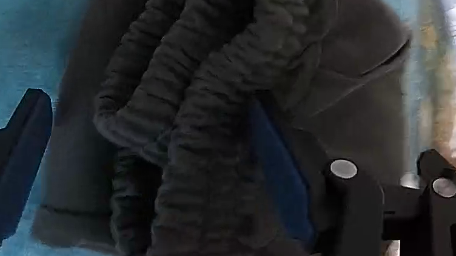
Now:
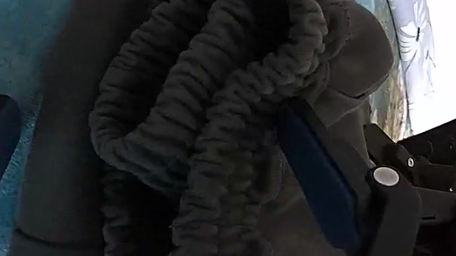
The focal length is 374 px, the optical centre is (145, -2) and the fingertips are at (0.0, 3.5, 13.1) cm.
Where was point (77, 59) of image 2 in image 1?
[91, 48]
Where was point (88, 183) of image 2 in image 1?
[101, 158]
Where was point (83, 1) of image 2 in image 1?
[95, 0]
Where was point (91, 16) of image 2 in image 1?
[102, 13]
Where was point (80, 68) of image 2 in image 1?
[94, 58]
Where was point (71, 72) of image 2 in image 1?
[86, 59]
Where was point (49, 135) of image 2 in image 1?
[67, 117]
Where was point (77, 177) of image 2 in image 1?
[94, 149]
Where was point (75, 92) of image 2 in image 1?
[89, 80]
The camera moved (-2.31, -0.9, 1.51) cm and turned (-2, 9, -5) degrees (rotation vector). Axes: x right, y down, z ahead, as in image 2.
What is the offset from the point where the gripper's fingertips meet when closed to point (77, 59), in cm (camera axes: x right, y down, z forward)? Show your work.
In image 1: (91, 48)
Lens distortion: small
Without the rotation = (91, 48) rotated by (2, -9, 5) degrees = (26, 29)
Parallax in x = 26 - 77 = -51 px
Pixels from centre = 26 - 145 = -119 px
Depth = (focal length * move right - pixels from centre * move ahead) / parallax = (374 * (-2.31) - (-119) * 1.51) / (-51) = (-863.94 - (-179.69)) / (-51) = -684.25 / (-51) = 13.4 cm
Right of the camera = (x - centre x) * depth / focal length = (77 - 145) * 13.4 / 374 = -2.4 cm
Down from the camera = (y - centre y) * depth / focal length = (59 - (-2)) * 13.4 / 374 = 2.2 cm
From the fingertips = (right, down, depth) - fingertips = (-2.4, 2.2, 13.4) - (0.0, 3.5, 13.1) = (-2.4, -1.3, 0.3) cm
Would the fingertips close on that exact spot? maybe
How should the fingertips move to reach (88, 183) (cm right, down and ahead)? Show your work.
In image 1: (101, 158)
Lens distortion: large, but it has little effect on this depth
Without the rotation = (101, 158) rotated by (2, -9, 5) degrees = (27, 141)
Parallax in x = 27 - 88 = -61 px
Pixels from centre = 27 - 145 = -118 px
Depth = (focal length * move right - pixels from centre * move ahead) / parallax = (374 * (-2.31) - (-118) * 1.51) / (-61) = (-863.94 - (-178.18)) / (-61) = -685.76 / (-61) = 11.2 cm
Right of the camera ~ -1.9 cm
Down from the camera ~ 6.2 cm
From the fingertips = (right, down, depth) - fingertips = (-1.9, 6.2, 11.2) - (0.0, 3.5, 13.1) = (-1.9, 2.7, -1.9) cm
Would the fingertips close on that exact spot? no
